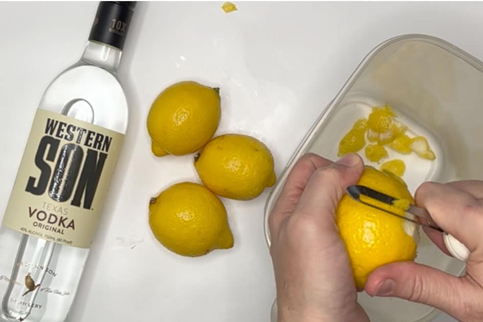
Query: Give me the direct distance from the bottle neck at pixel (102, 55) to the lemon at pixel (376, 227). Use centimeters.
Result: 28.1 centimetres.
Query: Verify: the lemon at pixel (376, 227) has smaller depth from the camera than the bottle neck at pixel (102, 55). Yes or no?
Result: Yes.
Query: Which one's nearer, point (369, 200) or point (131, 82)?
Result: Point (369, 200).
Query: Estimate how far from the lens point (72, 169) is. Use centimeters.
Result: 64.1 centimetres.
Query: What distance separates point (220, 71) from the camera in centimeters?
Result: 71.6 centimetres.
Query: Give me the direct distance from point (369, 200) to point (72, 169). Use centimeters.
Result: 24.7 centimetres.
